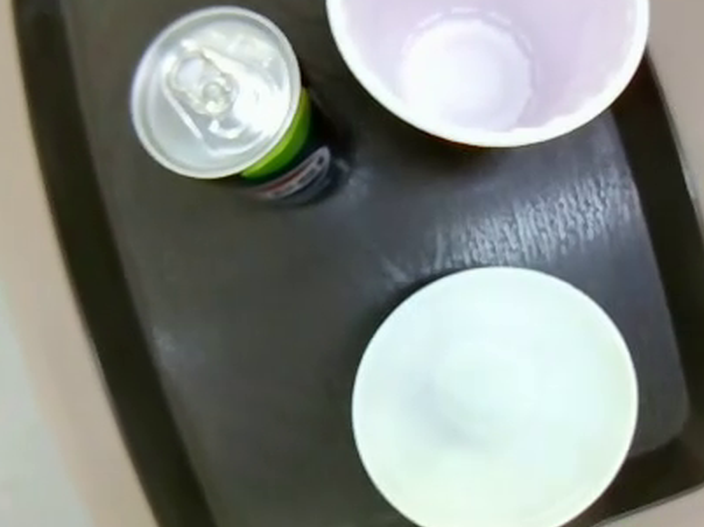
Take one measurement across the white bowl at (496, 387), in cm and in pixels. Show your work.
Physical size ≈ 11.6 cm
Edges: (352, 406), (636, 406)
Size in pixels = 636 − 352 = 284 px
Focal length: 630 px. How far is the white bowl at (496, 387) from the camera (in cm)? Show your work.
Depth = focal length × physical size / size in pixels = 630 × 11.6 / 284 = 25.7 cm
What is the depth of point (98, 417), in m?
0.30
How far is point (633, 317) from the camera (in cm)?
28.8
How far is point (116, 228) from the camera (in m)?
0.29
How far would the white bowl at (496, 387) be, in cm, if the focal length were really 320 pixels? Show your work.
Depth = focal length × physical size / size in pixels = 320 × 11.6 / 284 = 13.1 cm
